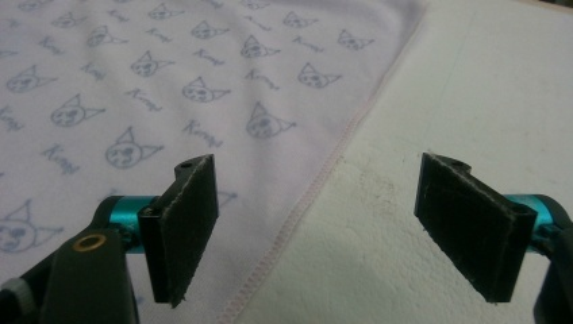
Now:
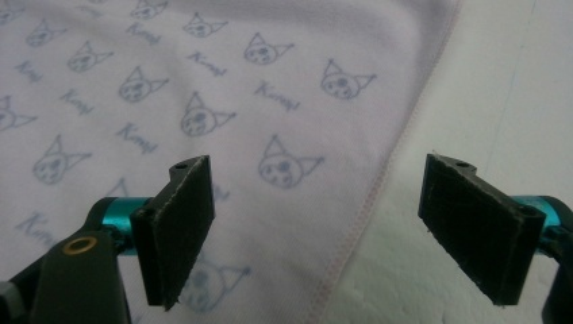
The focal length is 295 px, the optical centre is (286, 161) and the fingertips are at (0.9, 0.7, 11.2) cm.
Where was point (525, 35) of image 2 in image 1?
[467, 30]
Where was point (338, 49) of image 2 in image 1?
[348, 24]
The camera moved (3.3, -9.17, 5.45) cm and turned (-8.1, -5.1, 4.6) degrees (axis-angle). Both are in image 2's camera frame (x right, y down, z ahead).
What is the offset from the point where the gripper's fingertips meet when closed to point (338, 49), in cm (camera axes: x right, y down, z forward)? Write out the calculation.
Match in image 1: (348, 24)
Lens distortion: small
Corrected for the turn = (348, 24) rotated by (8.1, 5.1, -4.6) degrees = (368, -41)
Shift in y = -41 - 49 = -90 px
Pixels from centre = -41 - 161 = -202 px
Depth = (focal length * move down - pixels from centre * move ahead) / shift = (295 * (-9.17) - (-202) * 5.45) / (-90) = (-2705.15 - (-1100.9)) / (-90) = -1604.25 / (-90) = 17.8 cm
Right of the camera = (x - centre x) * depth / focal length = (338 - 286) * 17.8 / 295 = 3.1 cm
Down from the camera = (y - centre y) * depth / focal length = (49 - 161) * 17.8 / 295 = -6.8 cm
From the fingertips = (right, down, depth) - fingertips = (3.1, -6.8, 17.8) - (0.9, 0.7, 11.2) = (2.2, -7.5, 6.6) cm
Would closing now pinch that exact spot? no
